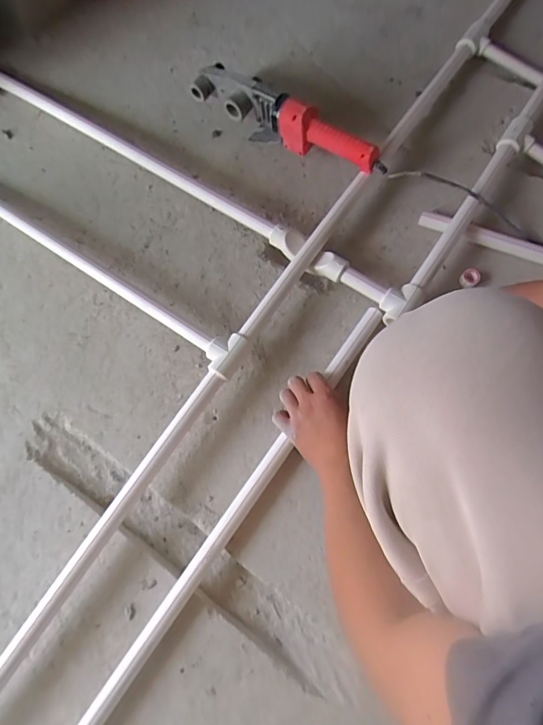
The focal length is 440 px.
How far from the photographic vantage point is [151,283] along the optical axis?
717 millimetres

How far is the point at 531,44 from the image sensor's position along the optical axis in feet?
2.848

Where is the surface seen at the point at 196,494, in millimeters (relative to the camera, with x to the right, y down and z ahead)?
(-105, 186, 626)

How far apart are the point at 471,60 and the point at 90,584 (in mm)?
1071

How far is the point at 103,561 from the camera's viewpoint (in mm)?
611

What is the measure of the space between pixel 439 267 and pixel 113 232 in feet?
1.760

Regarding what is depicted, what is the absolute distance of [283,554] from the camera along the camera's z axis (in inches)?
23.79

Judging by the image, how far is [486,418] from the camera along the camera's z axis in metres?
0.213

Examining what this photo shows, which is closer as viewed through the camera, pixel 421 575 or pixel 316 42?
pixel 421 575

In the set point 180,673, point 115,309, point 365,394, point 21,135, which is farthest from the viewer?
point 21,135

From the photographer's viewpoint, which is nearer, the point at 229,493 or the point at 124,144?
the point at 229,493

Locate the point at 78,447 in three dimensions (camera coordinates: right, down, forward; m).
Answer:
(-0.289, 0.127, 0.666)

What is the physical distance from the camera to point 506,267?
71.2cm

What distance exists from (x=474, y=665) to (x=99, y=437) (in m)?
0.571

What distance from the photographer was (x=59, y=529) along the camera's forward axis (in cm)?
62.3

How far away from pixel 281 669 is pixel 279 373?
0.392 meters

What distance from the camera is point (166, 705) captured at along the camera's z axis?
559 mm

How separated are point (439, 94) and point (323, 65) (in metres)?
0.225

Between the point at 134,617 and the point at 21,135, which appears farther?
the point at 21,135

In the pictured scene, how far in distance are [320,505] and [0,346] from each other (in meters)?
0.558

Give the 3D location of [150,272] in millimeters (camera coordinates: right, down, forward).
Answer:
(-199, -148, 731)

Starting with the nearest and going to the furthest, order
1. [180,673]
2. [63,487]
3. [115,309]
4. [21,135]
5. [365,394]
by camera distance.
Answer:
[365,394] → [180,673] → [63,487] → [115,309] → [21,135]

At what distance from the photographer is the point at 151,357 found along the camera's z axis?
0.688m
